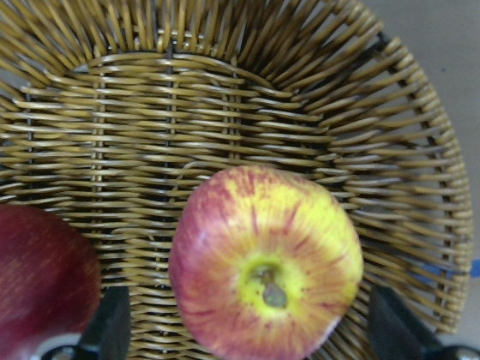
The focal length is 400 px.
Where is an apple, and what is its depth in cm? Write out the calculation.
Location: (267, 261)
Edge pixels: (219, 356), (304, 178)
Size in pixels = √((304 - 219)² + (356 - 178)²) = 197 px
True size ≈ 6.5 cm
Distance from the camera = focal length × true size / size in pixels = 400 × 6.5 / 197 = 13.2 cm
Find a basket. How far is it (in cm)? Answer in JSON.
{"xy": [98, 87], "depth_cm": 17.6}
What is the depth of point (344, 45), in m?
0.158
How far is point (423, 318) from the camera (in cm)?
16.7
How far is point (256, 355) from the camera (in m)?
0.128
